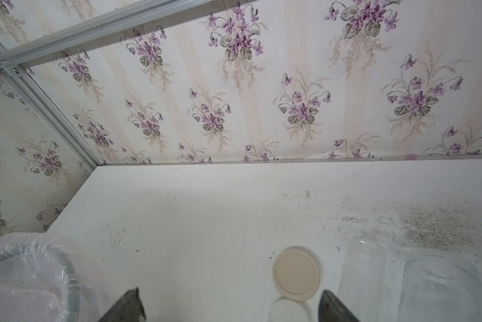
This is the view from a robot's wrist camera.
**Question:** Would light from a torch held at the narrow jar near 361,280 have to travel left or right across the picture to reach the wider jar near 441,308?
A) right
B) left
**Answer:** A)

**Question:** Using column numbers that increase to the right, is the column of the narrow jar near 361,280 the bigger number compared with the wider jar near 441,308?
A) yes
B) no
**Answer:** B)

